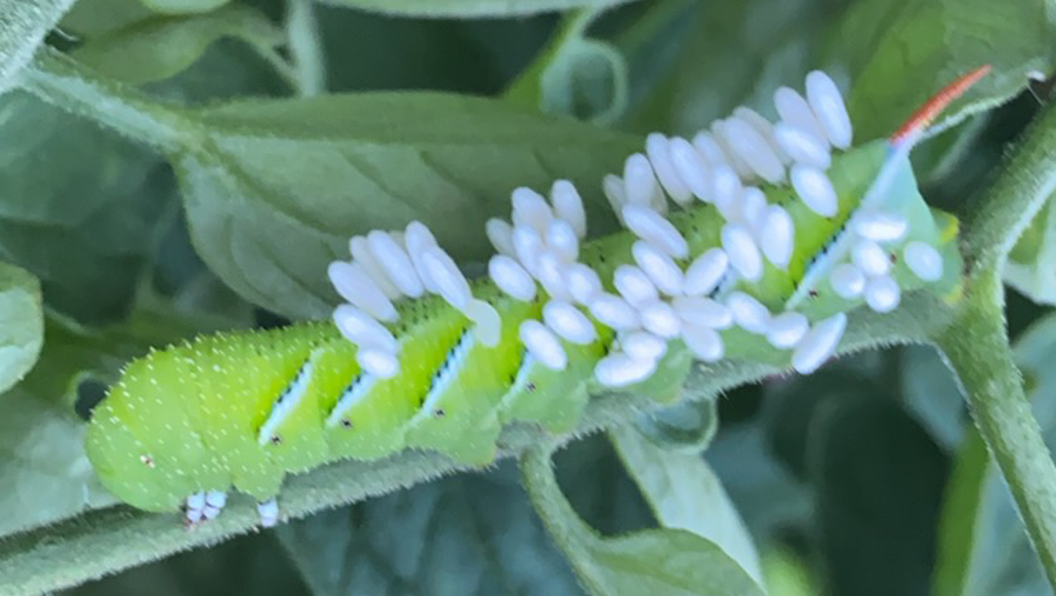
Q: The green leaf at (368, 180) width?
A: About 1.5 centimetres
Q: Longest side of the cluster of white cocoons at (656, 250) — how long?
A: About 3.7 centimetres
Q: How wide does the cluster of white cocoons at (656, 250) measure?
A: About 1.4 centimetres
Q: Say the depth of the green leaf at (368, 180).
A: About 13.2 centimetres
